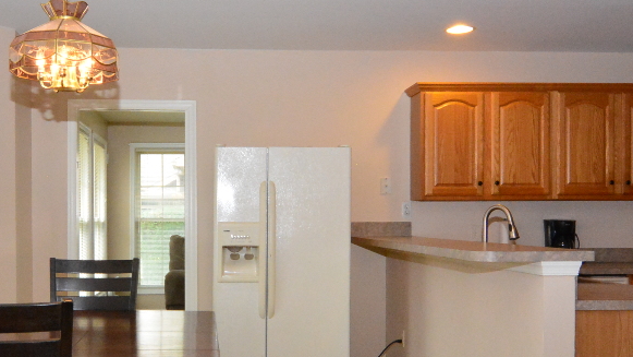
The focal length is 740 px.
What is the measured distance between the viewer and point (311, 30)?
461 cm

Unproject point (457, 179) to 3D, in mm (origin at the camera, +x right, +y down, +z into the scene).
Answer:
(891, 16, 4943)

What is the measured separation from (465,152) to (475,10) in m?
1.01

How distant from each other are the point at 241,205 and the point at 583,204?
2.49m

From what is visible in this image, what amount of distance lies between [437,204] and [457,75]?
90 centimetres

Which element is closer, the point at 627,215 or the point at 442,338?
the point at 442,338

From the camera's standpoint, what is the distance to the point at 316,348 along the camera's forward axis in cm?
442

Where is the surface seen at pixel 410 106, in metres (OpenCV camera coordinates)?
(0.63, -0.49, 5.27)

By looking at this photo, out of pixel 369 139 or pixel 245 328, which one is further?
pixel 369 139

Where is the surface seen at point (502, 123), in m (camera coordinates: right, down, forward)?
(1.18, -0.34, 4.99)

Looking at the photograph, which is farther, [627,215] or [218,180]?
[627,215]

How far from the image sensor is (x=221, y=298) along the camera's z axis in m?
4.37

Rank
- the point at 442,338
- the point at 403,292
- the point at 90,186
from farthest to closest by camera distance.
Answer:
the point at 90,186
the point at 403,292
the point at 442,338

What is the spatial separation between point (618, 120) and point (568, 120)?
0.32 meters

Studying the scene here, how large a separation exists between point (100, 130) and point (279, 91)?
11.4ft

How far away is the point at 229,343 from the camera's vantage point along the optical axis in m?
4.37

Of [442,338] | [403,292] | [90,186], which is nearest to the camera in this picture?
[442,338]

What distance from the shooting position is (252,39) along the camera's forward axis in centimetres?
483

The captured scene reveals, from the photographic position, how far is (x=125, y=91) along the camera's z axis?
4.96 metres

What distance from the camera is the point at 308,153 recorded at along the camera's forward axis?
4.48 metres

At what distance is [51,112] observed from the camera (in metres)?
4.87

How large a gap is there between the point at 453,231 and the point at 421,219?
0.24m

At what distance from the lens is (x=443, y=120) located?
4.96 metres
